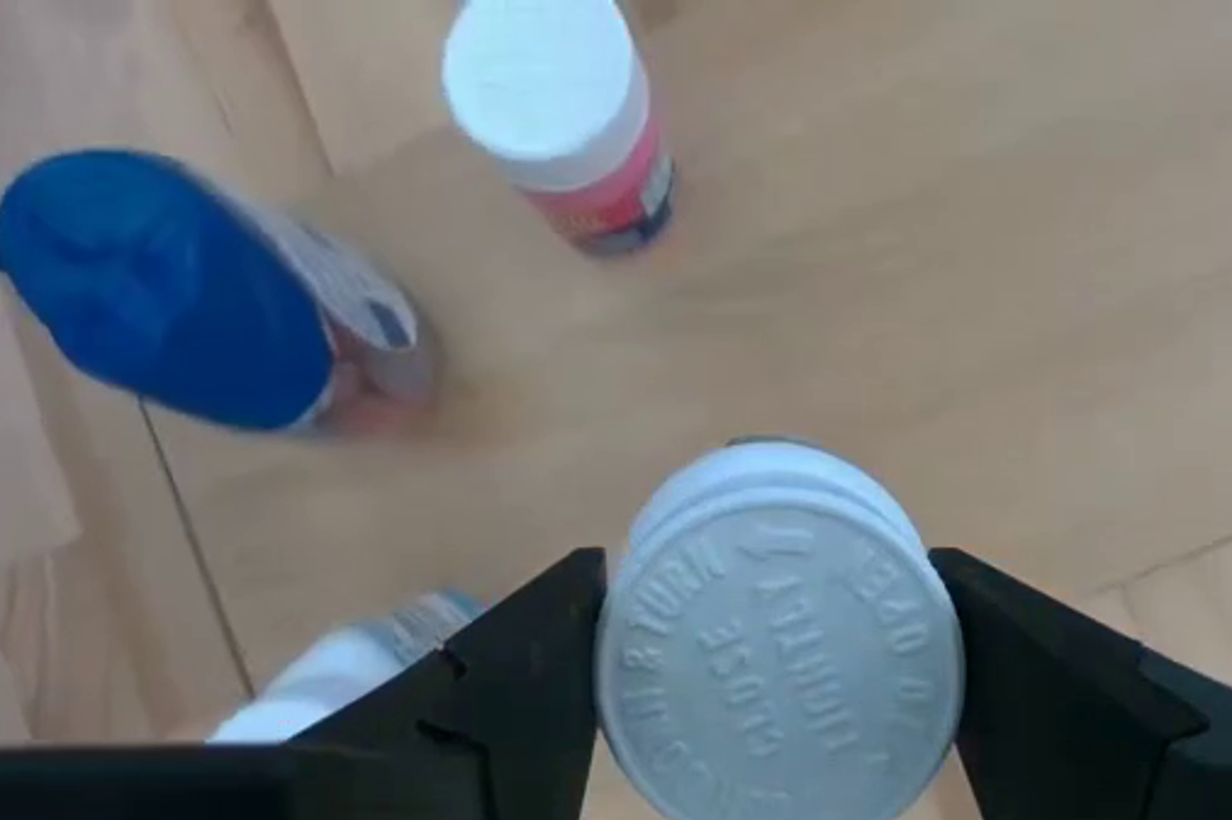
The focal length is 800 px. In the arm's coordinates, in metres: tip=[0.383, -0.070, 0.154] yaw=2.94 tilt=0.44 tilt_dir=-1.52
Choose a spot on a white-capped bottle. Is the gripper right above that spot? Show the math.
White-capped bottle: at (768, 646)
Spot straight below the gripper: (776, 579)
Gap right in the picture ≈ -0.001 m
Gap up in the picture ≈ -0.006 m
Picture right, in the arm's axes = (cos(yaw), sin(yaw)) = (cos(2.94), sin(2.94)) = (-0.980, 0.200)
Picture up, in the arm's axes = (-sin(yaw), cos(yaw)) = (-0.200, -0.980)
Move = gap right · picture right + gap up · picture up = -0.001 · (-0.980, 0.200) + (-0.006) · (-0.200, -0.980) = (0.002, 0.006) m
New position = tip + move = (0.383, -0.070) + (0.002, 0.006) = (0.385, -0.064) m
Length of the move = √(0.002² + 0.006²) = 0.006 m
Lined up (within 0.02 m)? 0.006 < 0.02, so yes
